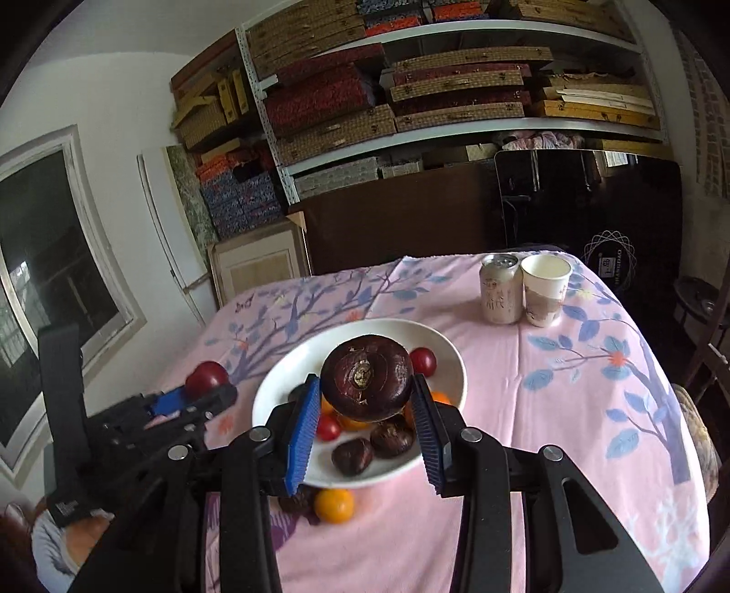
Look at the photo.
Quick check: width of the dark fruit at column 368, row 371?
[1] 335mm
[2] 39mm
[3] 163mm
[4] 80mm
[2]
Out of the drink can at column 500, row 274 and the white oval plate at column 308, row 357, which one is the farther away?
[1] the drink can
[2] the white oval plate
[2]
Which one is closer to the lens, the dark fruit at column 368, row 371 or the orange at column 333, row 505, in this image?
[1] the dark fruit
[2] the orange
[1]
